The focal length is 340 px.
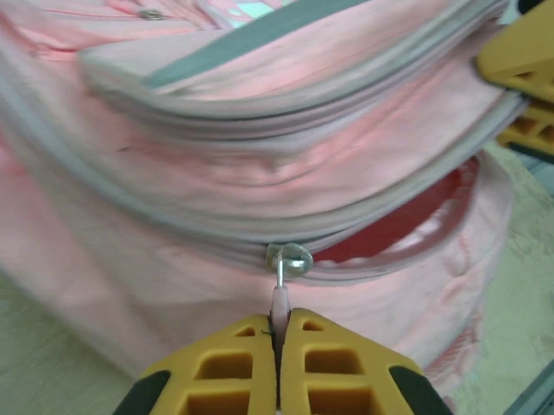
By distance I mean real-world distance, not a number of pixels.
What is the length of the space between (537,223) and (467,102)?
464 millimetres

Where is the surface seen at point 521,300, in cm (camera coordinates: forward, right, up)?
(36.2, 26.9, -10.3)

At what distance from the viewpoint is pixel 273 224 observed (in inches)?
4.42

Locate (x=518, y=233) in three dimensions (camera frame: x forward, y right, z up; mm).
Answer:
(440, 322, -36)

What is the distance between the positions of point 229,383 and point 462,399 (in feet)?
0.923

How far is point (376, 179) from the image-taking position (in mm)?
119

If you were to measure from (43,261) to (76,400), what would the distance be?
7.2 cm

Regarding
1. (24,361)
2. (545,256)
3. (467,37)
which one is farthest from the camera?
(545,256)

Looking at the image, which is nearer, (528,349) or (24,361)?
(24,361)

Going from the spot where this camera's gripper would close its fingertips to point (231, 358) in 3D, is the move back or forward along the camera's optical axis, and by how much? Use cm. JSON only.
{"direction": "back", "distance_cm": 2.1}

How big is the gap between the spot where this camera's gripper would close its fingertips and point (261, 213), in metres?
0.038

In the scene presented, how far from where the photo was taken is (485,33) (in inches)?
5.45

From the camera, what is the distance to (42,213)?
15.7 cm

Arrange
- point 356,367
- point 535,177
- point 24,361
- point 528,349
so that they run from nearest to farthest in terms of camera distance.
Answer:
point 356,367 < point 24,361 < point 528,349 < point 535,177

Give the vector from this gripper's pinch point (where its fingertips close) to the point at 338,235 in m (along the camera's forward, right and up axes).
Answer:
(0.021, 0.021, 0.024)

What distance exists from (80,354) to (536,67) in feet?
0.786

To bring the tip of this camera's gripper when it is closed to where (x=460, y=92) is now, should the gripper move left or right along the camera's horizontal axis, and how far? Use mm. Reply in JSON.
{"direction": "right", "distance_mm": 73}

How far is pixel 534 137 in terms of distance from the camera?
0.144m

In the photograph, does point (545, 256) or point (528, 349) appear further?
point (545, 256)

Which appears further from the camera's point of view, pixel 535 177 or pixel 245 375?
pixel 535 177

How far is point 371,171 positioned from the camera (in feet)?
0.394

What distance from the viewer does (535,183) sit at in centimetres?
55.3

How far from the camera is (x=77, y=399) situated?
0.542 feet

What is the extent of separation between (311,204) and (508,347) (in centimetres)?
31.8

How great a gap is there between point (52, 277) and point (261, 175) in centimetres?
11.1

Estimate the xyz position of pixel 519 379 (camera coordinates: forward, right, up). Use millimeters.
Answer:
(299, 220, -155)

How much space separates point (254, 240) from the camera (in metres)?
0.111
